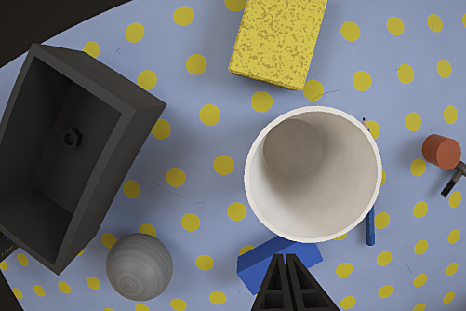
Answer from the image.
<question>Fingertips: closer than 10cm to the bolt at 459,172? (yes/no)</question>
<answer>no</answer>
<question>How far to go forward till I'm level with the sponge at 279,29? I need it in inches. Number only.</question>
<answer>7</answer>
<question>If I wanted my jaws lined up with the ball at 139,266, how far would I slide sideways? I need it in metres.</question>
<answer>left by 0.11</answer>
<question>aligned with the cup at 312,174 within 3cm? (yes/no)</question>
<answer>no</answer>
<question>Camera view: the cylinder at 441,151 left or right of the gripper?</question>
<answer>right</answer>
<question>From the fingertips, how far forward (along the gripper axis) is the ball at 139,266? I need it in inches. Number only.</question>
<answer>5</answer>
